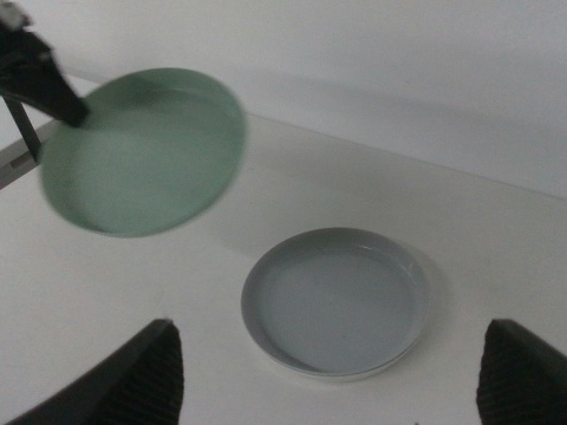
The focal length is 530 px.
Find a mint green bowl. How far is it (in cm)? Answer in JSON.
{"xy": [141, 167], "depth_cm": 47.2}
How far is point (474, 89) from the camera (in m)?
0.617
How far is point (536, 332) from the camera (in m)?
0.491
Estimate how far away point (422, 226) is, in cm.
60.9
